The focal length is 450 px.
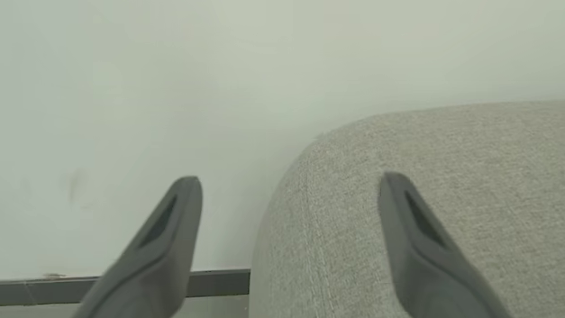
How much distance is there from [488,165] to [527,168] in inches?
0.64

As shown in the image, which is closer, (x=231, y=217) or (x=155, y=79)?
(x=155, y=79)

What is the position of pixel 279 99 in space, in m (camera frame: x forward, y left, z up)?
(0.412, 0.001, 0.055)

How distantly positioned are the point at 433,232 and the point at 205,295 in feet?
1.743

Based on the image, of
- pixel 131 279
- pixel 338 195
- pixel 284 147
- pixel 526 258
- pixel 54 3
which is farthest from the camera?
pixel 284 147

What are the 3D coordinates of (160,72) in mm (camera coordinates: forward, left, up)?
(391, 105, 76)

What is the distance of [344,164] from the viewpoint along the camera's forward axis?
24.5 centimetres

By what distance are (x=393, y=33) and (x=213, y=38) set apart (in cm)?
15.0

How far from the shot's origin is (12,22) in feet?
1.173

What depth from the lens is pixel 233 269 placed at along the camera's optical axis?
55.3cm

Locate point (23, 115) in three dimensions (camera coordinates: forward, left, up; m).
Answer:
(0.408, 0.239, 0.041)

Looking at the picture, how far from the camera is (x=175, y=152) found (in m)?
0.442

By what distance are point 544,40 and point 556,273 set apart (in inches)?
11.72

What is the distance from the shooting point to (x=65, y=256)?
0.524 meters

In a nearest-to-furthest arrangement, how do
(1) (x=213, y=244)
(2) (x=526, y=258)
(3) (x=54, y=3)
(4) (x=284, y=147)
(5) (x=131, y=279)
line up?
1. (5) (x=131, y=279)
2. (2) (x=526, y=258)
3. (3) (x=54, y=3)
4. (4) (x=284, y=147)
5. (1) (x=213, y=244)

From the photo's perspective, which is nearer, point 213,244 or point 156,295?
point 156,295

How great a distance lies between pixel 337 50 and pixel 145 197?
0.252 m

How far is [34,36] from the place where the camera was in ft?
1.201

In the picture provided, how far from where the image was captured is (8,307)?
564 mm

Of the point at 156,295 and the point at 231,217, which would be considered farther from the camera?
the point at 231,217

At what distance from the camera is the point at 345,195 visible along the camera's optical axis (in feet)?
0.733

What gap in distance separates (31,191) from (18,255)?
0.361 feet

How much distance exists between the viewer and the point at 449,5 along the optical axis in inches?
14.47
